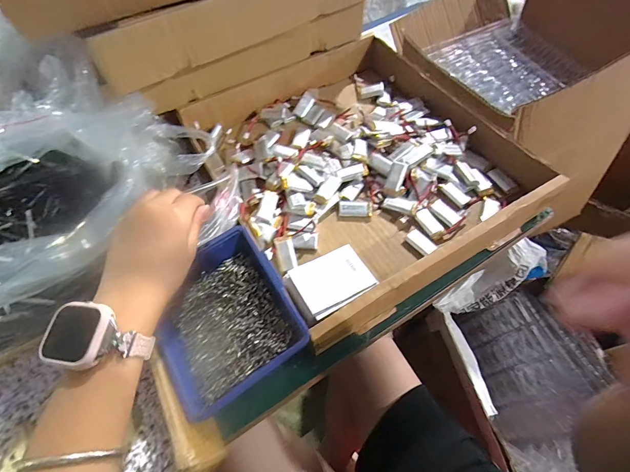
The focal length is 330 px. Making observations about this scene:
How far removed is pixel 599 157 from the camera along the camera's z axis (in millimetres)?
747

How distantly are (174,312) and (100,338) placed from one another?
114mm

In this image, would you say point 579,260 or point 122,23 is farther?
point 579,260

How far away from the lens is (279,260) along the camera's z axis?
1.246 feet

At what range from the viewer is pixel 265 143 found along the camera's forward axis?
469 mm

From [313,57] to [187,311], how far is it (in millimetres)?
430

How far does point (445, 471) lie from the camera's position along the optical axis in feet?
1.590

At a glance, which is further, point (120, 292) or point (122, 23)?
point (122, 23)

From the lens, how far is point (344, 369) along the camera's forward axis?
22.47 inches

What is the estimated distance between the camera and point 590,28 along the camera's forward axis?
0.611m

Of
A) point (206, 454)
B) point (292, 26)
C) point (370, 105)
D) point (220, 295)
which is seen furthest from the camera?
point (370, 105)

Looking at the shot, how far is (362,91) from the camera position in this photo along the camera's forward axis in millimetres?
549

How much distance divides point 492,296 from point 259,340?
557 mm

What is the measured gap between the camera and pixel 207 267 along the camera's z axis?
0.345 m

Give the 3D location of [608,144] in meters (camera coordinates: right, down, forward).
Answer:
(0.628, -0.196, 0.703)

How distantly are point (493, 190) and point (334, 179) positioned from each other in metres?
0.207

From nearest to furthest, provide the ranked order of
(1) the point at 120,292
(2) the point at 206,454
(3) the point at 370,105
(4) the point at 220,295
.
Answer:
1. (1) the point at 120,292
2. (2) the point at 206,454
3. (4) the point at 220,295
4. (3) the point at 370,105

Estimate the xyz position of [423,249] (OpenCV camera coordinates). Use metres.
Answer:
(0.126, 0.016, 0.383)

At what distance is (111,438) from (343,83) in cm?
57.6

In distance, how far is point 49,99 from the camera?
360 mm

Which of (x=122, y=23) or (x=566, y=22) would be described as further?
(x=566, y=22)

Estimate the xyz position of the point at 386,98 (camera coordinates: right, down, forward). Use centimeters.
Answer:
(11.5, -22.2, 52.8)

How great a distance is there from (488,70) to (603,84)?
0.208 m
